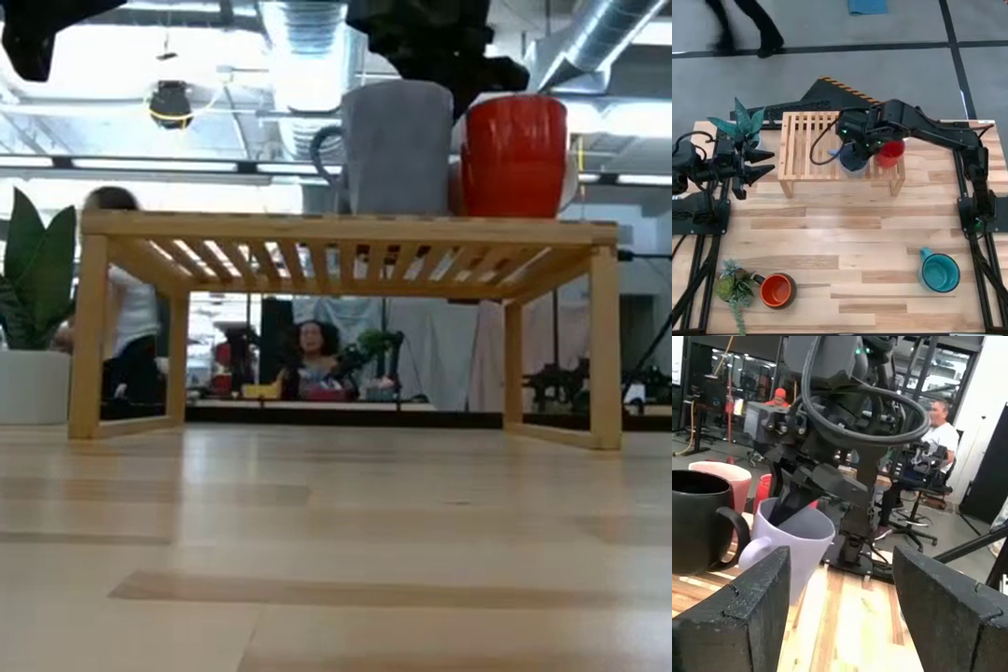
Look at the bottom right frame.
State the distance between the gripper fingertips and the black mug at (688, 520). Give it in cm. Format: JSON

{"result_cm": 25.1}

